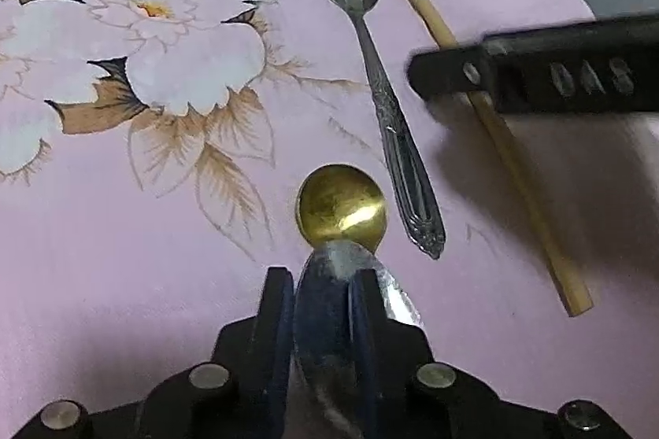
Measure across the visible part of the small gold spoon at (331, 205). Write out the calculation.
Real size ~ 2.7 cm
Endpoints: (296, 203), (387, 210)
Size in the image = sqrt((387 - 296)**2 + (210 - 203)**2) = 91 px
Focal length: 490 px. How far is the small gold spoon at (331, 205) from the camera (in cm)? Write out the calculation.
Distance from the camera = focal length * real size / size in the image = 490 * 2.7 / 91 = 14.5 cm
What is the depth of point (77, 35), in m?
0.158
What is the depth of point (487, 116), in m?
0.189
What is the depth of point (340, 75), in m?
0.180
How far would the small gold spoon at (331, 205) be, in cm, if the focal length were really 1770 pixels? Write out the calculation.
Distance from the camera = focal length * real size / size in the image = 1770 * 2.7 / 91 = 52.5 cm
